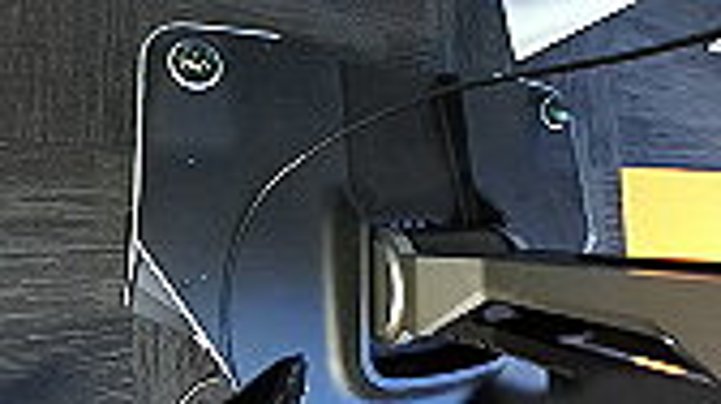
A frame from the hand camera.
Input: I wonder if the spot at pixel 384,234 is further away from the camera than the spot at pixel 173,363. (Y/N)
Output: N
Input: Could you estimate how much farther the spot at pixel 705,131 is from the camera than the spot at pixel 96,105 (mm)?
Output: 742 mm
Input: What's the z-distance of the spot at pixel 83,315 from the camera (mm)?
Output: 591 mm
Input: camera to the spot at pixel 538,217 distance pls
Measure in mm.
Output: 582 mm
Input: Distance of the spot at pixel 499,238 from the lens (mm)?
Output: 432 mm
Input: Q: distance between the spot at pixel 705,131 and the spot at pixel 538,217 (mm)?
Output: 1271 mm
Input: What's the length of the vector from the spot at pixel 384,234 to the spot at pixel 96,105 (mm)?
Output: 526 mm
Input: Distance of the spot at pixel 499,238 relative to the spot at pixel 83,315 (mm)?
Output: 618 mm
